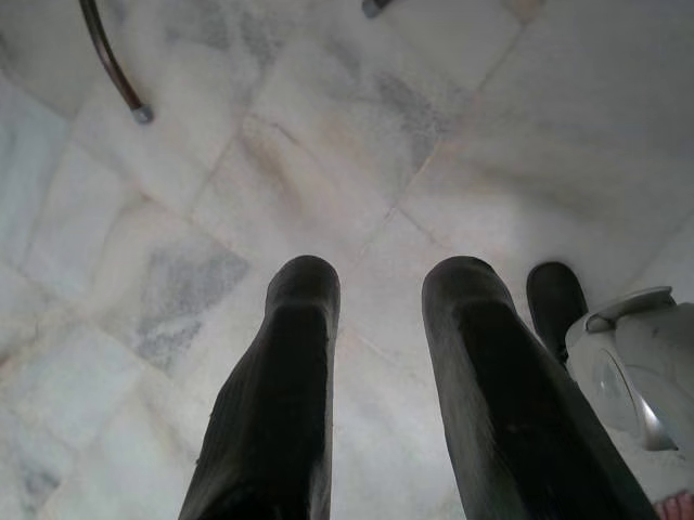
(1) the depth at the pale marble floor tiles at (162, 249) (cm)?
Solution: 71.1cm
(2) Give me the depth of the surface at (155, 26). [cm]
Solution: 70.1cm
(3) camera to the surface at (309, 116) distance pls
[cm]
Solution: 64.8cm
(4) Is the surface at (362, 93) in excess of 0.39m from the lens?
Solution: Yes
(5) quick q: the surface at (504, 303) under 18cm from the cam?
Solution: Yes
